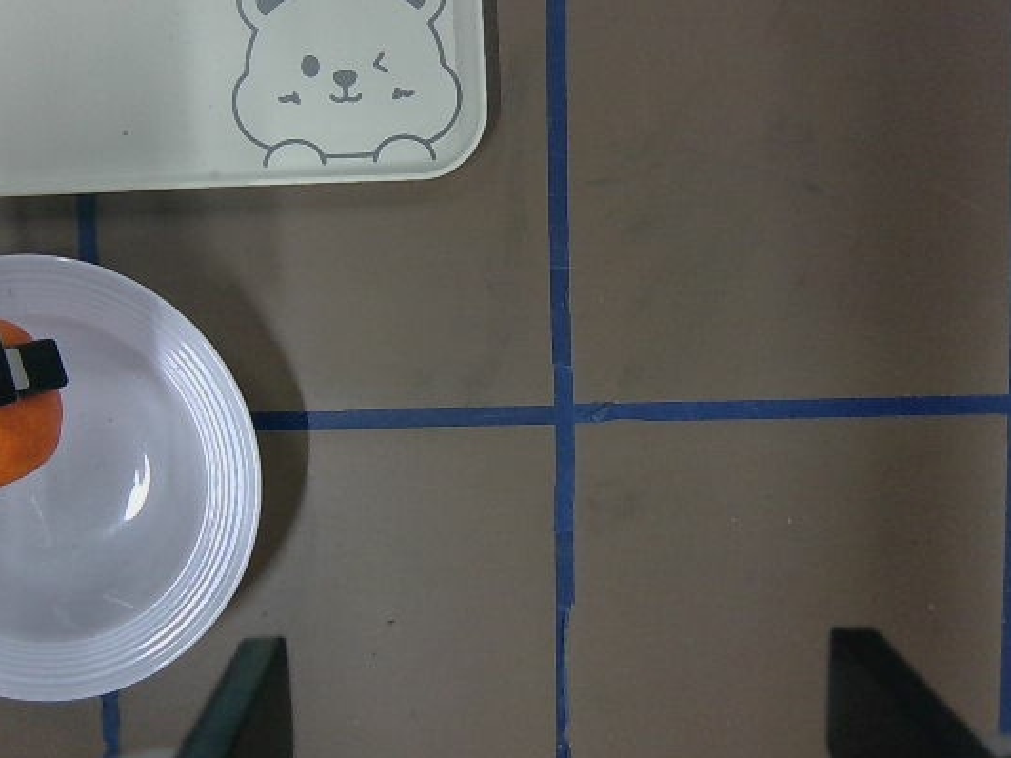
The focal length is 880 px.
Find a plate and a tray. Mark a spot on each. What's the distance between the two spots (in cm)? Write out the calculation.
Plate: at (58, 585), depth ≈ 46.1 cm
Tray: at (147, 33), depth ≈ 44.7 cm
Gap across the image ≈ 29.0 cm
Depth gap = 46.1 - 44.7 = 1.4 cm
Total distance = √(gap across the image² + depth gap²) = √(29.0² + 1.4²) = 29.0 cm
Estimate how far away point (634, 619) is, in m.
0.471
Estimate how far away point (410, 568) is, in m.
0.470
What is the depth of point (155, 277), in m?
0.459
